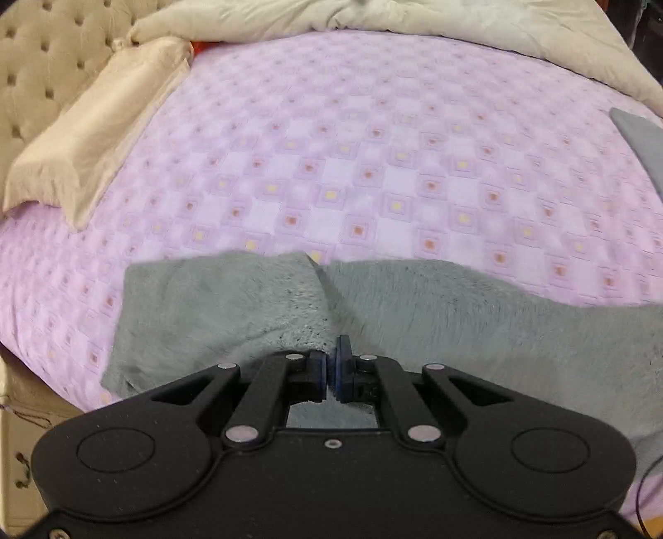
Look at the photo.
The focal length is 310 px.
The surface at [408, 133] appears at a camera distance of 37.0cm.
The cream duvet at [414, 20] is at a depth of 50.3cm.
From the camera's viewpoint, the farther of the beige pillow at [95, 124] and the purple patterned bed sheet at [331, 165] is the beige pillow.
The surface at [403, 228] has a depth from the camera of 30.5cm.
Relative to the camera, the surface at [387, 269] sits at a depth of 29.1cm.
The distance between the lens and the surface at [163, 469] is 4.6cm.
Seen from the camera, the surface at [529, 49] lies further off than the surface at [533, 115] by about 6.7cm.
